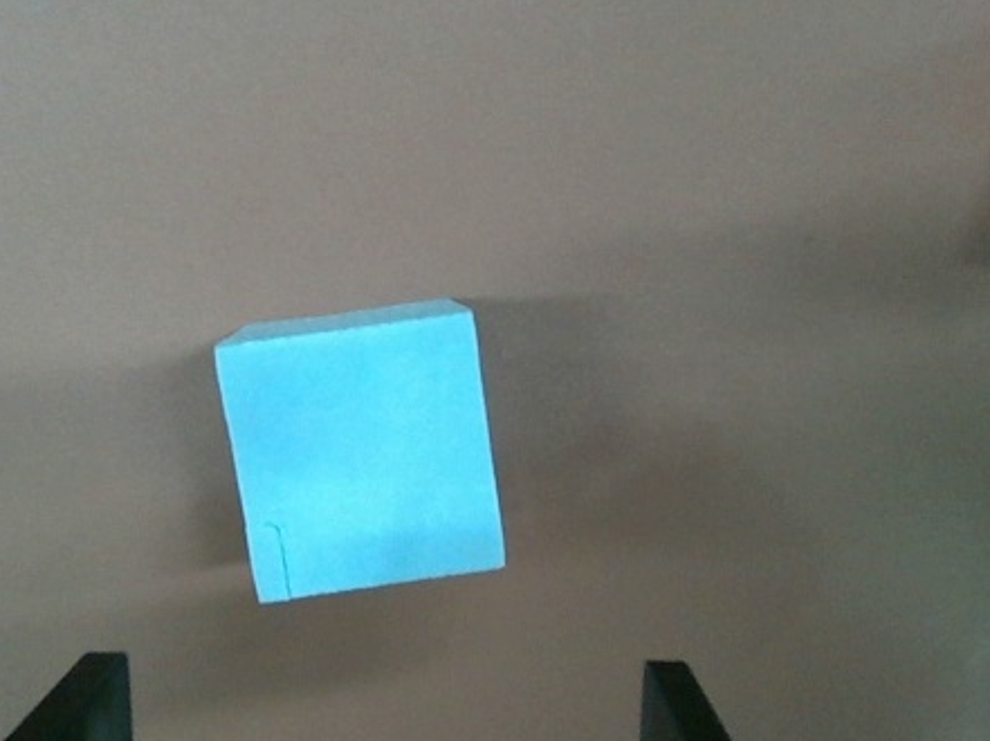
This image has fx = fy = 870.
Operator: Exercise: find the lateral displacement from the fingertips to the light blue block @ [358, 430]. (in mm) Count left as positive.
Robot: 8
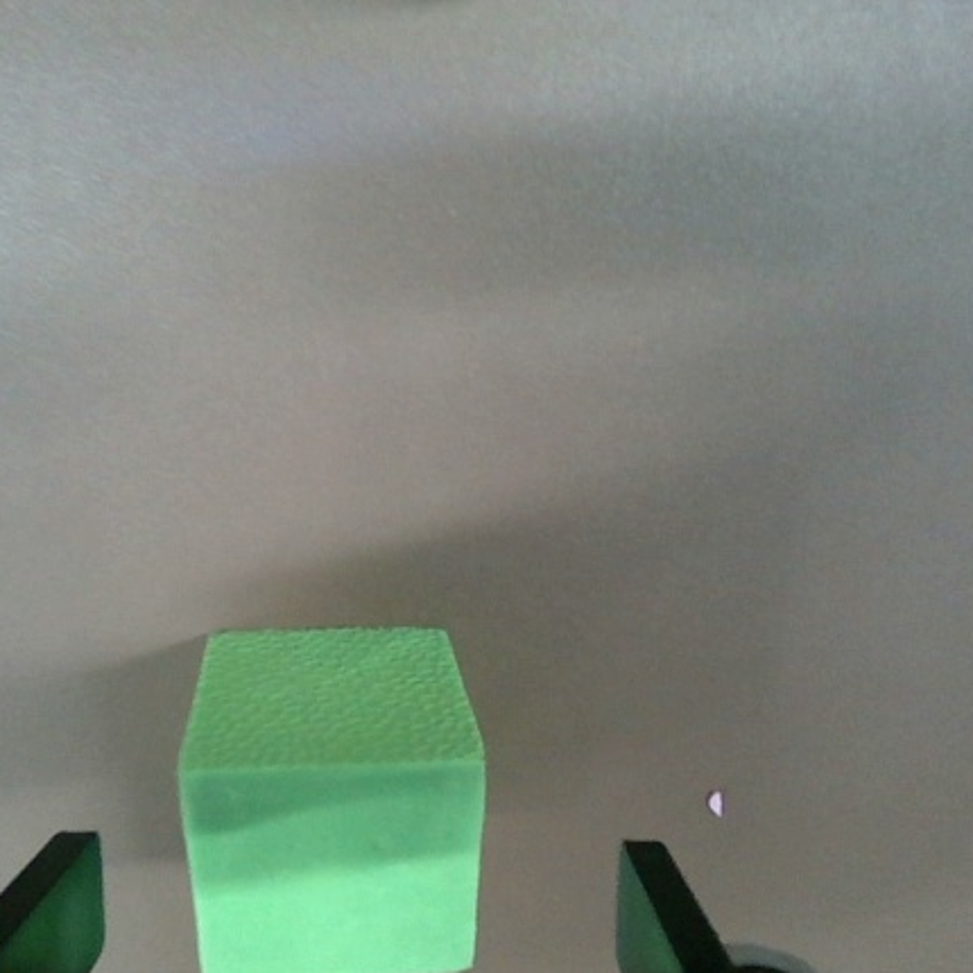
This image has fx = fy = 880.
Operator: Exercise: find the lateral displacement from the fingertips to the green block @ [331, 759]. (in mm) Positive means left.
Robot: 7
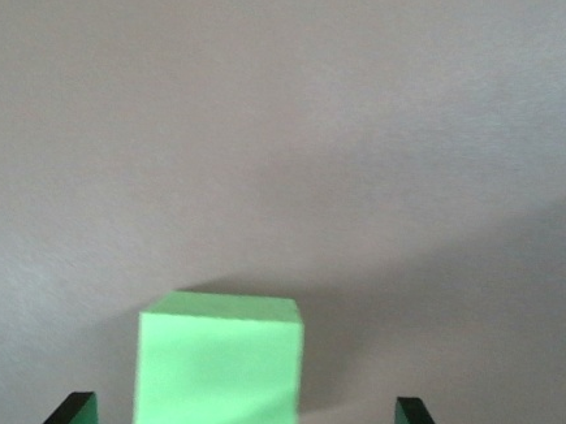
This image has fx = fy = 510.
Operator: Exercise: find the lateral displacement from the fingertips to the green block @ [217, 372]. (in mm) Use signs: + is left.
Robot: 12
